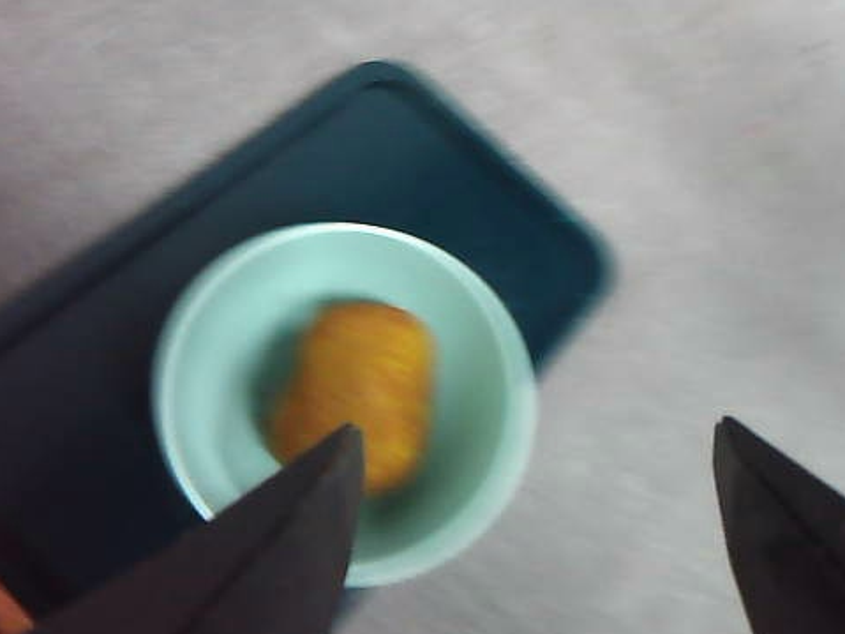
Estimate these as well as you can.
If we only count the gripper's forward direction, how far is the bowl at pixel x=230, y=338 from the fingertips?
168 mm
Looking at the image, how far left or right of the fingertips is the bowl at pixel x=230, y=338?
119 mm to the left
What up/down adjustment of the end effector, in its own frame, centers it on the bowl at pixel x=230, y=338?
66 mm down
